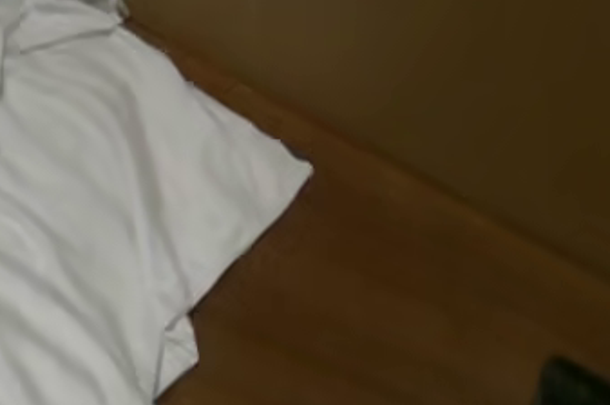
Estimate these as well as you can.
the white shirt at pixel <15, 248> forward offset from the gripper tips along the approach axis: 9.6in
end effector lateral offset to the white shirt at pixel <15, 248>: Left by 5.9in
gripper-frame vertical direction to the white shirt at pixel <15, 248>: Down
